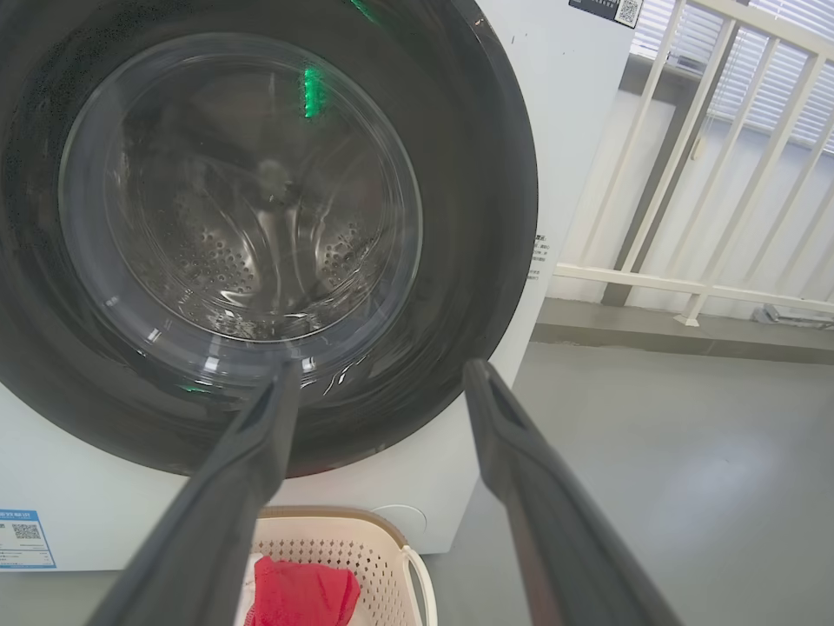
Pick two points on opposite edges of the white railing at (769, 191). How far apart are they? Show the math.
Actual span ≈ 85.5 cm
Edges: (728, 300), (827, 41)
Span in the image = √((827 - 728)² + (300 - 41)²) = 277 px
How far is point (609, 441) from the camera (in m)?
1.058
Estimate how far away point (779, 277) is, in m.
1.541
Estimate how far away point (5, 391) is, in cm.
37.9
